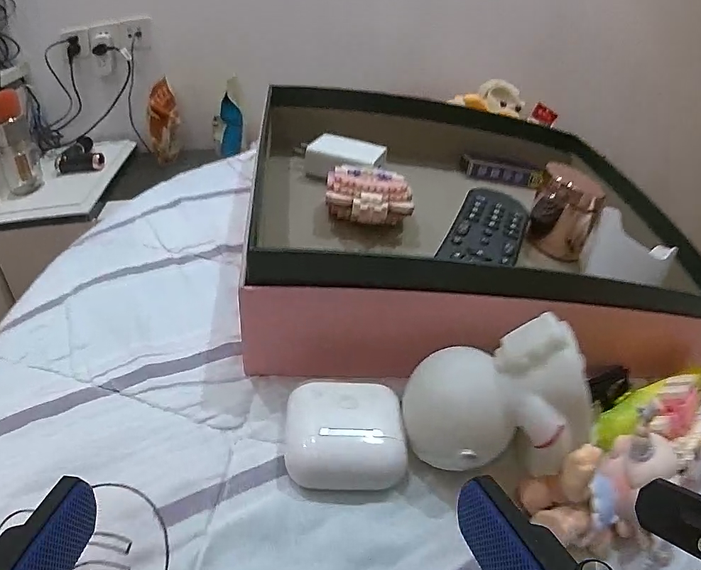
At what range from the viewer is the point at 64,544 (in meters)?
0.071

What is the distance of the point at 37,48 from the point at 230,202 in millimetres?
1100

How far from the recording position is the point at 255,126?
111.3 cm

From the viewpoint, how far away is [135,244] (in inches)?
9.01

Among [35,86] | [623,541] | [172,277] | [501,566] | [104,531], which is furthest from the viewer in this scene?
[35,86]

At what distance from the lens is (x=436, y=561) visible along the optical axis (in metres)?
0.122

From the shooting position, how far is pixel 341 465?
13.3cm

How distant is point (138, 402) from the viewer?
14.9 centimetres

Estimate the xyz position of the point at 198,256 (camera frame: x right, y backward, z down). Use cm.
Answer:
(-8.1, -22.7, -1.7)

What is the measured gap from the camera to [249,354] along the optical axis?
16.5cm

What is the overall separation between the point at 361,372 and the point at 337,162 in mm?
170

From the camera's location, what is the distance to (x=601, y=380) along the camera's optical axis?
18.9 centimetres

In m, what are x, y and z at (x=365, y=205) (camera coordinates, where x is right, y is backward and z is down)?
(0.009, -0.242, -0.044)

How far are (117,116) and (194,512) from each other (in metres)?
1.189

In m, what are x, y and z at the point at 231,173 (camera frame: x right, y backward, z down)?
(-0.085, -0.312, -0.085)

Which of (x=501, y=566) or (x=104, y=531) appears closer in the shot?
(x=501, y=566)

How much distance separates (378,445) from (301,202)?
7.20 inches

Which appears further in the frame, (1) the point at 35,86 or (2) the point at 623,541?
(1) the point at 35,86

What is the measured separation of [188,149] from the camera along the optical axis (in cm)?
110.7

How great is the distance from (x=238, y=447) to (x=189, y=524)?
0.034 metres

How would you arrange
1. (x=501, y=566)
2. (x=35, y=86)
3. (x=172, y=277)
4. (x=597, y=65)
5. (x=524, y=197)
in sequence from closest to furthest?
1. (x=501, y=566)
2. (x=172, y=277)
3. (x=524, y=197)
4. (x=35, y=86)
5. (x=597, y=65)

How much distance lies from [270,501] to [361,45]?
3.691ft
